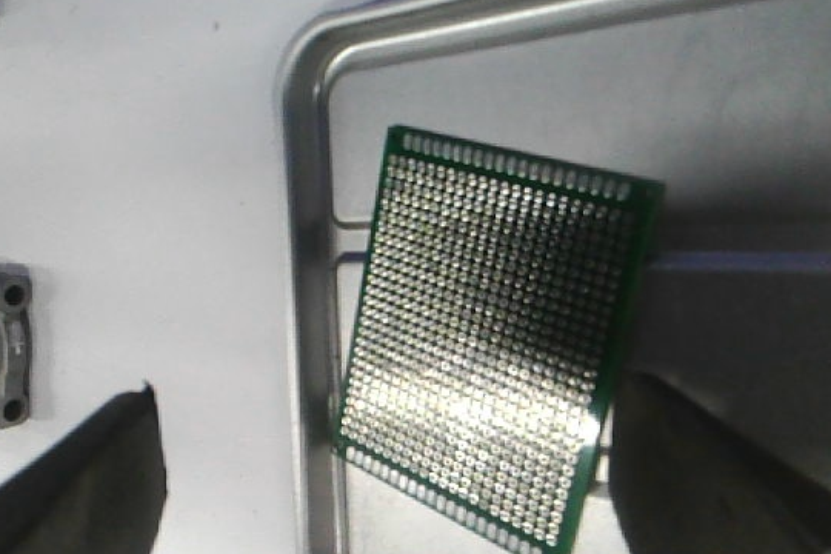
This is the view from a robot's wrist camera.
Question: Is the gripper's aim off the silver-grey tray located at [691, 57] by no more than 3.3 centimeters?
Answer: Nope

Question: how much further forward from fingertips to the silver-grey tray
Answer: ~3.6 centimeters

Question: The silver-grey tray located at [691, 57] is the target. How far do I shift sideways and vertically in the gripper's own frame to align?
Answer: 5.2 centimeters to the right and 5.3 centimeters up

